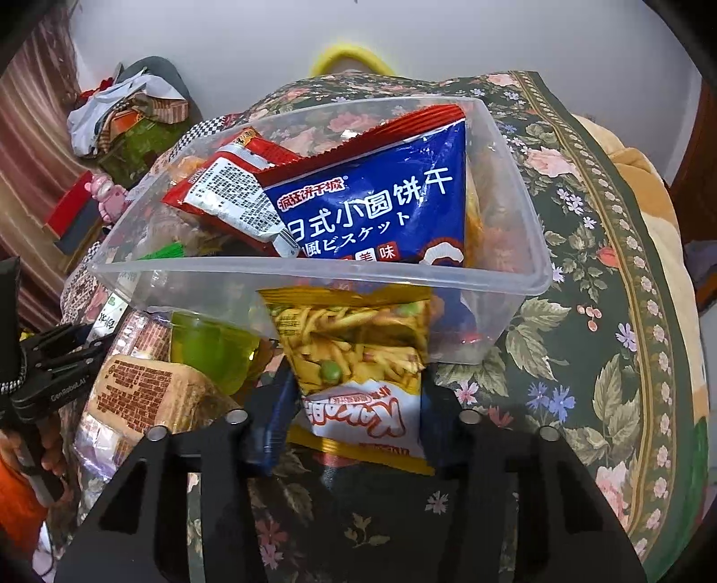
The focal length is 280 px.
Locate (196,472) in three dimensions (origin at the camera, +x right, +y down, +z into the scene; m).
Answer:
(-0.047, 0.053, 0.062)

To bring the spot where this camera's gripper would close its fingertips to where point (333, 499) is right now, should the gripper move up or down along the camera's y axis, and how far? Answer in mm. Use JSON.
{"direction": "down", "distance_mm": 48}

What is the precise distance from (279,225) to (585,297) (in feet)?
0.603

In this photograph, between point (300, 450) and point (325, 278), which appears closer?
point (325, 278)

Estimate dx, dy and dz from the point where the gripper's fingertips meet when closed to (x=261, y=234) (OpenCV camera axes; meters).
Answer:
(-0.052, -0.073, 0.020)

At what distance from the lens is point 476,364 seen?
0.382 ft

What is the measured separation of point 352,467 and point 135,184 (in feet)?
5.653

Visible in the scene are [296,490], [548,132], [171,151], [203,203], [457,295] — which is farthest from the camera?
[171,151]

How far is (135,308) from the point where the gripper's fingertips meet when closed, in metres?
0.171

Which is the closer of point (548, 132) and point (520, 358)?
point (520, 358)

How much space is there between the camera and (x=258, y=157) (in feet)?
0.540

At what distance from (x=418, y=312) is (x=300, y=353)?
0.043 m

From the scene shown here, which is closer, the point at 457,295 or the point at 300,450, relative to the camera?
the point at 457,295

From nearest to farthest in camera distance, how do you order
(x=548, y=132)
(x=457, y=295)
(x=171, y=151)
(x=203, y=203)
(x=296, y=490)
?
(x=457, y=295) < (x=296, y=490) < (x=203, y=203) < (x=548, y=132) < (x=171, y=151)

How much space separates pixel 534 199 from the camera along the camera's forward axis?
0.166m

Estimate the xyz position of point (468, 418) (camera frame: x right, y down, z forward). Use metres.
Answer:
(0.036, 0.037, 0.074)

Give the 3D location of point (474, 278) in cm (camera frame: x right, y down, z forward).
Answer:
(3.1, -0.5, 6.5)

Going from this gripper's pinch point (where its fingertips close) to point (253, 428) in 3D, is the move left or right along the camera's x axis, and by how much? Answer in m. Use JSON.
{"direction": "left", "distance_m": 0.030}

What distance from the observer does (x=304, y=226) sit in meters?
0.109

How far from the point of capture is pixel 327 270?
0.077 meters

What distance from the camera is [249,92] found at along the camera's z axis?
3.508ft

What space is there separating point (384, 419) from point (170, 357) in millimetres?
111

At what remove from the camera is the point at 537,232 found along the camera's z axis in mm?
67

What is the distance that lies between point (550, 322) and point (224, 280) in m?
0.153

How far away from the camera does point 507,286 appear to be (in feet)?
0.202

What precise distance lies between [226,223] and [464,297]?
135mm

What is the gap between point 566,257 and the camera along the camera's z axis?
0.134 meters
